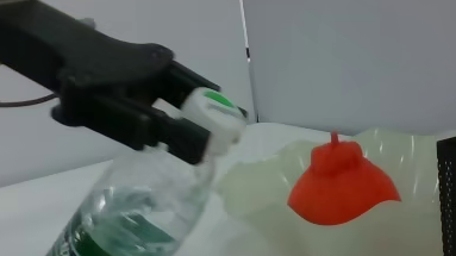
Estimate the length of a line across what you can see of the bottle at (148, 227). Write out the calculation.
Real span ≈ 5.9 cm
Endpoints: (96, 185), (177, 250)
Apparent span = √((177 - 96)² + (250 - 185)²) = 104 px
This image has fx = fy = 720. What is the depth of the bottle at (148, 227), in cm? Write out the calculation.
Depth = focal length · real span / apparent span = 720 · 5.9 / 104 = 40.8 cm
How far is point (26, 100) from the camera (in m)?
0.887
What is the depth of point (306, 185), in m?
0.524
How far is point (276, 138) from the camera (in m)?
0.922
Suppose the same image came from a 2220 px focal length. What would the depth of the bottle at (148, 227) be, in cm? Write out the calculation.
Depth = focal length · real span / apparent span = 2220 · 5.9 / 104 = 125.9 cm
